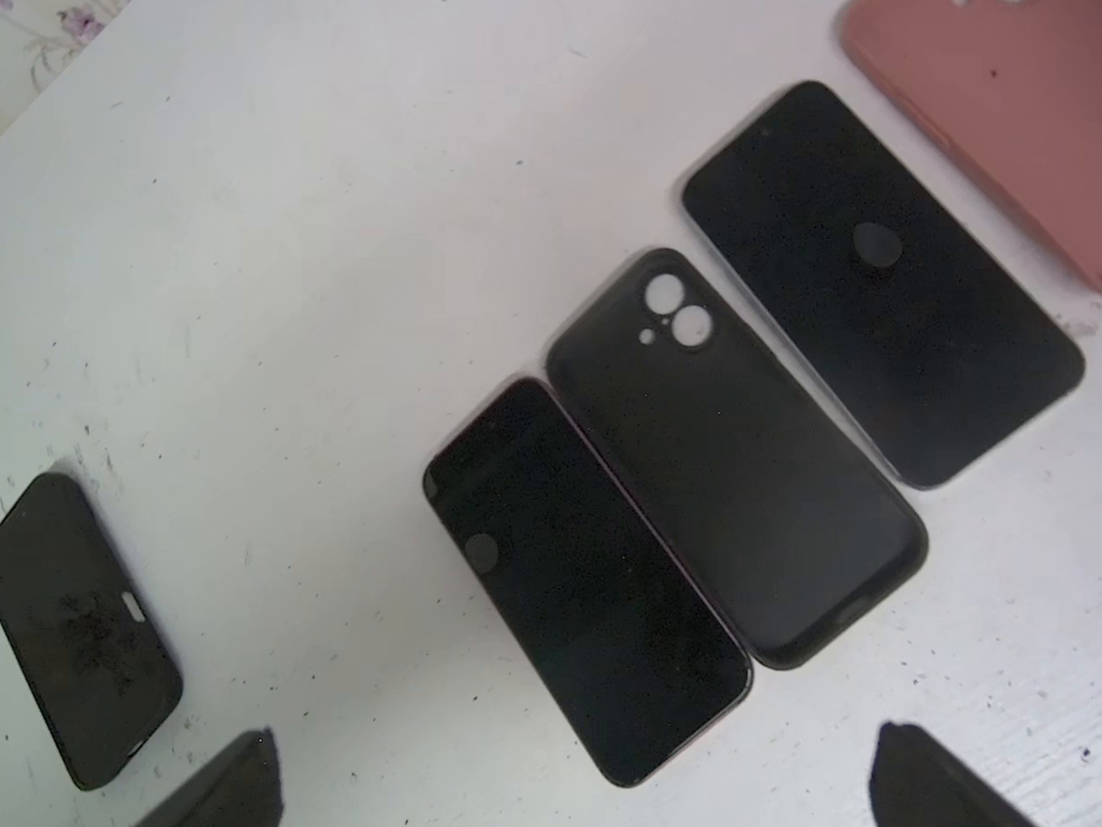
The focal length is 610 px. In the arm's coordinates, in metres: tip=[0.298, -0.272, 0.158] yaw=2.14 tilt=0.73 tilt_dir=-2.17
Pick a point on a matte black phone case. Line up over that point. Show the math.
Matte black phone case: at (739, 463)
Where the gripper would land: (700, 635)
Gap right in the picture ≈ 0.017 m
Gap up in the picture ≈ 0.060 m
Picture right, in the arm's axes = (cos(yaw), sin(yaw)) = (cos(2.14), sin(2.14)) = (-0.539, 0.842)
Picture up, in the arm's axes = (-sin(yaw), cos(yaw)) = (-0.842, -0.539)
Move = gap right · picture right + gap up · picture up = 0.017 · (-0.539, 0.842) + 0.060 · (-0.842, -0.539) = (-0.060, -0.018) m
Target = tip + move = (0.298, -0.272) + (-0.060, -0.018) = (0.238, -0.290) m
Distance to move = √((-0.060)² + (-0.018)²) = 0.063 m
Lined up before the move (within 0.02 m)? 0.063 ≥ 0.02, so no
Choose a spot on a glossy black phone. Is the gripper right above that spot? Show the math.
Glossy black phone: at (883, 284)
Where the gripper would land: (700, 635)
Gap right in the picture ≈ 0.073 m
Gap up in the picture ≈ 0.120 m
Picture right, in the arm's axes = (cos(yaw), sin(yaw)) = (cos(2.14), sin(2.14)) = (-0.539, 0.842)
Picture up, in the arm's axes = (-sin(yaw), cos(yaw)) = (-0.842, -0.539)
Move = gap right · picture right + gap up · picture up = 0.073 · (-0.539, 0.842) + 0.120 · (-0.842, -0.539) = (-0.140, -0.003) m
Target = tip + move = (0.298, -0.272) + (-0.140, -0.003) = (0.158, -0.275) m
Distance to move = √((-0.140)² + (-0.003)²) = 0.140 m
Lined up (within 0.02 m)? 0.140 ≥ 0.02, so no
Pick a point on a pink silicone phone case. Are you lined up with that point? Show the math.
Pink silicone phone case: at (1077, 96)
Where the gripper would land: (700, 635)
Gap right in the picture ≈ 0.144 m
Gap up in the picture ≈ 0.181 m
Picture right, in the arm's axes = (cos(yaw), sin(yaw)) = (cos(2.14), sin(2.14)) = (-0.539, 0.842)
Picture up, in the arm's axes = (-sin(yaw), cos(yaw)) = (-0.842, -0.539)
Move = gap right · picture right + gap up · picture up = 0.144 · (-0.539, 0.842) + 0.181 · (-0.842, -0.539) = (-0.230, 0.024) m
Target = tip + move = (0.298, -0.272) + (-0.230, 0.024) = (0.068, -0.248) m
Distance to move = √((-0.230)² + 0.024²) = 0.231 m
Lined up (within 0.02 m)? 0.231 ≥ 0.02, so no
